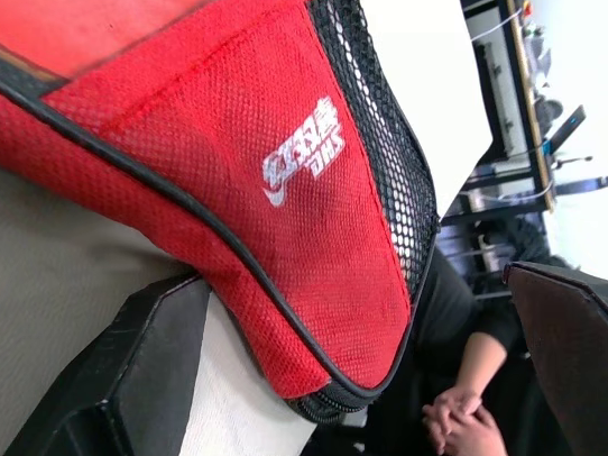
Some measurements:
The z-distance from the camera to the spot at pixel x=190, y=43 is 8.5 cm.
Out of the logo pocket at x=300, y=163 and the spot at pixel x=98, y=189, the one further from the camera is the logo pocket at x=300, y=163.
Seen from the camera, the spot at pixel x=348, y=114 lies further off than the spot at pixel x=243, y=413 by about 2.3 cm.
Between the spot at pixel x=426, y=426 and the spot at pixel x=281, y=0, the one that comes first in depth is the spot at pixel x=281, y=0.
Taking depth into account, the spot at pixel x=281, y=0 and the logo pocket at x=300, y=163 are 4.1 cm apart.
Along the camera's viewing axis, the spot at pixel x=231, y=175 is 9.0 cm out.
